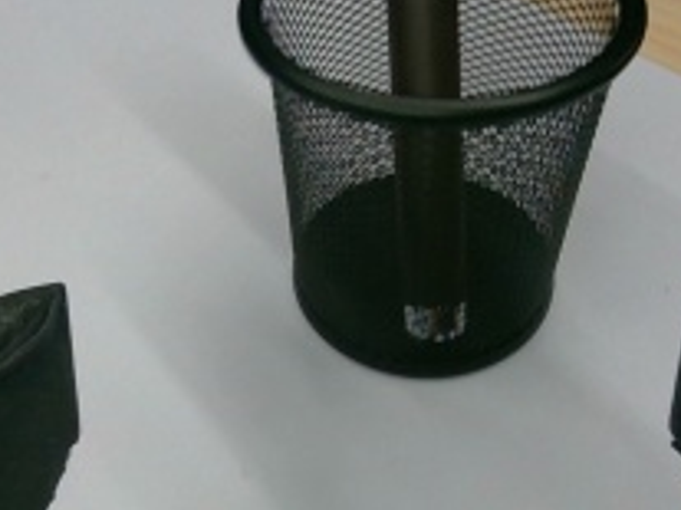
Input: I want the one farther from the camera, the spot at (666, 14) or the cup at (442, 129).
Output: The spot at (666, 14)
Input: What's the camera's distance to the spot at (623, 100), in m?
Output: 0.291 meters
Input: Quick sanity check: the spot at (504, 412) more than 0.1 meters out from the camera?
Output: Yes
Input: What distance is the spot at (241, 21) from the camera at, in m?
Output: 0.161 meters
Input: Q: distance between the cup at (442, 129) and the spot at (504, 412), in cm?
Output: 9.7 centimeters
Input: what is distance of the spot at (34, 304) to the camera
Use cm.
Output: 8.1 centimeters
